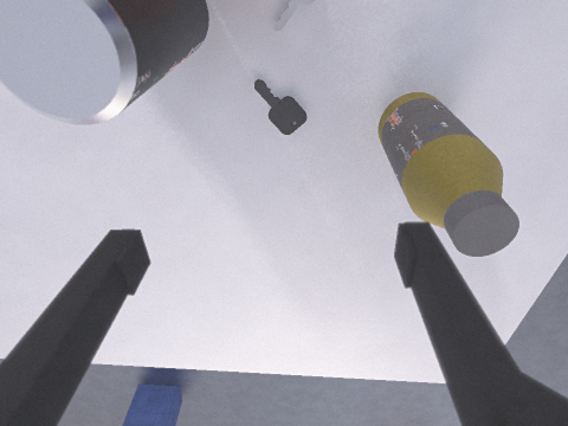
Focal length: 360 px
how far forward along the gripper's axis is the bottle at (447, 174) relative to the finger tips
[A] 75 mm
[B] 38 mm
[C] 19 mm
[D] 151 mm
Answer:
A
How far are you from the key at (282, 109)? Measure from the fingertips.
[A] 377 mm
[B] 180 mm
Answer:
B
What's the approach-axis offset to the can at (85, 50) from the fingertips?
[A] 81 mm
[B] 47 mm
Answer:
B
